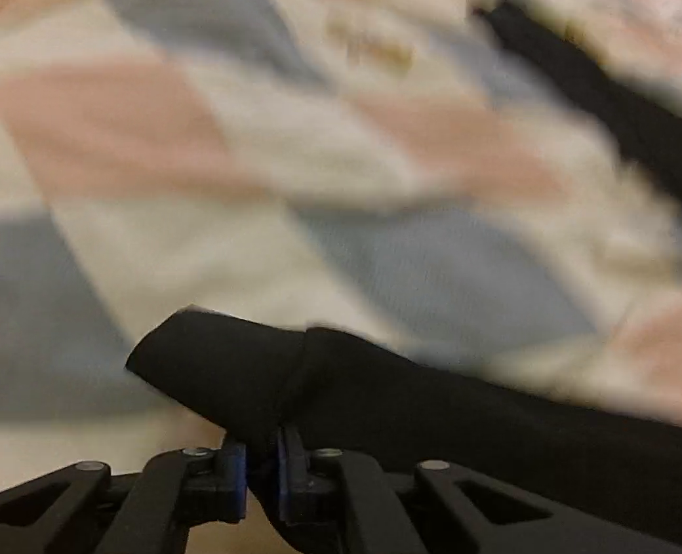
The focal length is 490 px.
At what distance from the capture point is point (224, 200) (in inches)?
10.57

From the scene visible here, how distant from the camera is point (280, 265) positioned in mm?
267

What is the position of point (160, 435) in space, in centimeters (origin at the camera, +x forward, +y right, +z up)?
(22.0, -8.7, -7.7)

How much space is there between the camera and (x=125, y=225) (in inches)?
9.59

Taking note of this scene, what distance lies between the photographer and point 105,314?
0.749 ft

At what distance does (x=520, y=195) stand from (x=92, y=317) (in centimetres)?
28.3

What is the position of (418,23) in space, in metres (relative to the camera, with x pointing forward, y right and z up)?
(0.413, 0.079, 0.235)

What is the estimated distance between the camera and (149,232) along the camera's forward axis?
0.25m

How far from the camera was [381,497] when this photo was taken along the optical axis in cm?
8.3

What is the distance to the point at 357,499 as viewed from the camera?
81 mm

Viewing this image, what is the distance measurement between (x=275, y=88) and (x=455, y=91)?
153 mm

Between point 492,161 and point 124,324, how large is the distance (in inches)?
10.64

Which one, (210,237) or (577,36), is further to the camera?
(577,36)

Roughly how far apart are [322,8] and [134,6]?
155mm

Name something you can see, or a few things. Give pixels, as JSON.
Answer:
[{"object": "black garment", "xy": [501, 417]}]

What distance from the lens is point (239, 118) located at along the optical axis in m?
0.29

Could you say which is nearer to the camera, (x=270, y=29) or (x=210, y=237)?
(x=210, y=237)

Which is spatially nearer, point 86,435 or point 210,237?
point 86,435
